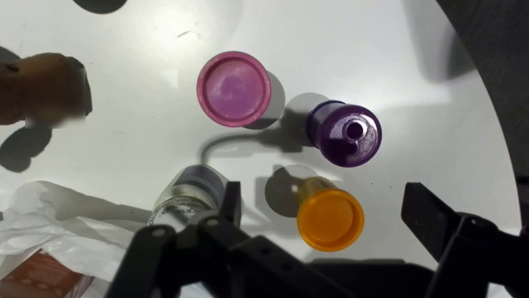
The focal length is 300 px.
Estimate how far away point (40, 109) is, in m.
0.226
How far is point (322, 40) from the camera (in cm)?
25.3
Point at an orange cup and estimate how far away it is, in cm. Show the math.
Pixel: (330, 219)
Opposite edges: (309, 246), (342, 190)
Apparent span = sqrt((342 - 309)**2 + (246 - 190)**2) = 65 px
Real span ~ 5.1 cm
Distance = focal length * real span / apparent span = 300 * 5.1 / 65 = 23.5 cm
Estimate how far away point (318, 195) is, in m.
0.228
